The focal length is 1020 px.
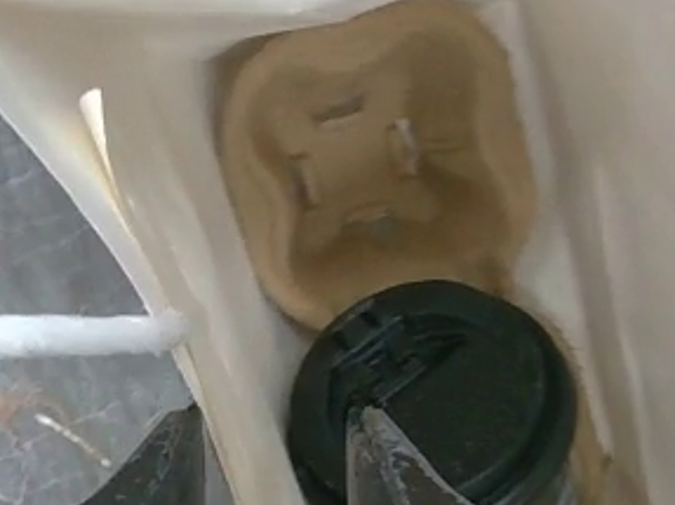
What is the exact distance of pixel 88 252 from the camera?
0.375 meters

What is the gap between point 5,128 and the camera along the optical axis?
0.363 metres

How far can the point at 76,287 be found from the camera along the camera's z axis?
0.372 m

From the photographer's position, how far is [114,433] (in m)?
0.377
